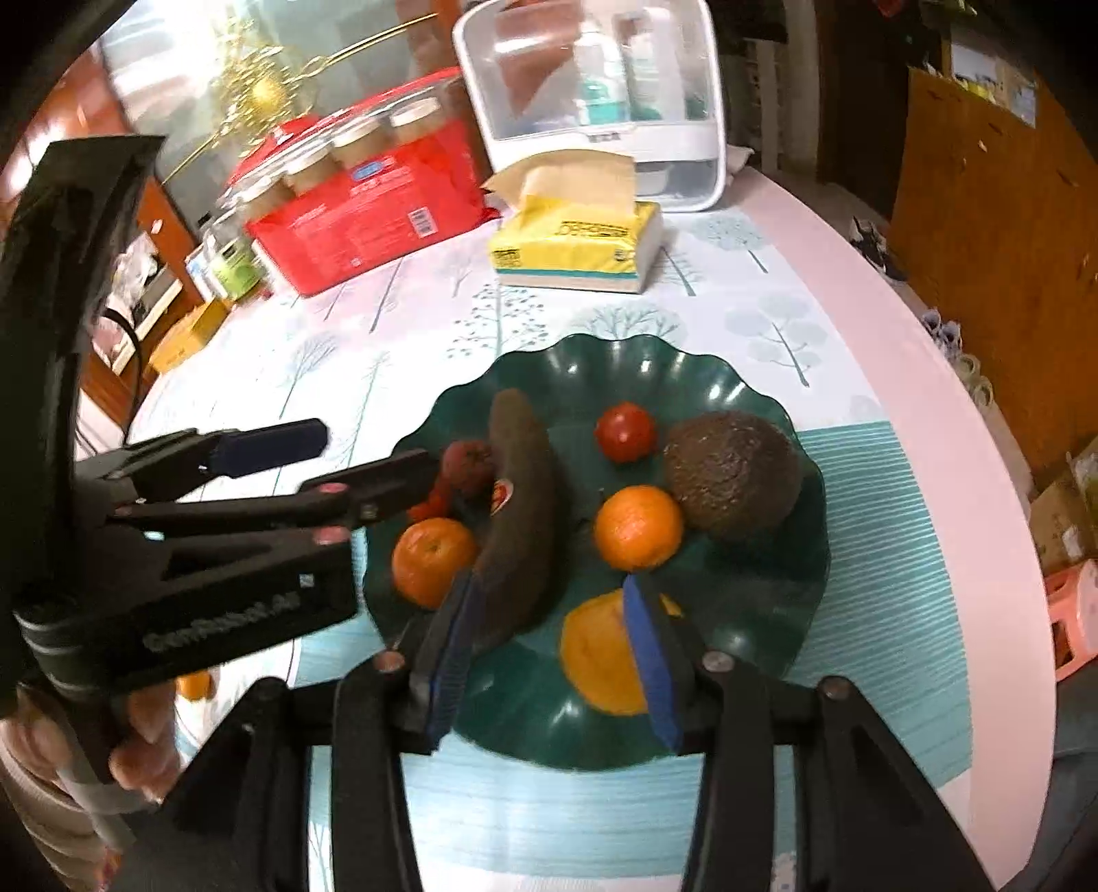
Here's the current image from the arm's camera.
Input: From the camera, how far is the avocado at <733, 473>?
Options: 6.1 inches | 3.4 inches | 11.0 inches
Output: 6.1 inches
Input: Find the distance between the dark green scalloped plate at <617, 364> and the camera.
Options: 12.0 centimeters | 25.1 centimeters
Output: 25.1 centimeters
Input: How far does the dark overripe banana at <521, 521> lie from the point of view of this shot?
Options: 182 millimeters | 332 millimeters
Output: 182 millimeters
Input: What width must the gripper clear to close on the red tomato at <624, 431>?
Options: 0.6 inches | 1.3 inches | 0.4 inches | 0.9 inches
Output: 1.3 inches
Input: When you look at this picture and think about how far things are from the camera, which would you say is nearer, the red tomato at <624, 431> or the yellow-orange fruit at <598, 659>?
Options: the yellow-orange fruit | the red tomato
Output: the yellow-orange fruit
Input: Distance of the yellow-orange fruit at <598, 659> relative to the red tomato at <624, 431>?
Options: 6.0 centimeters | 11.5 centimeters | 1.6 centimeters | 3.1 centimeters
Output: 11.5 centimeters
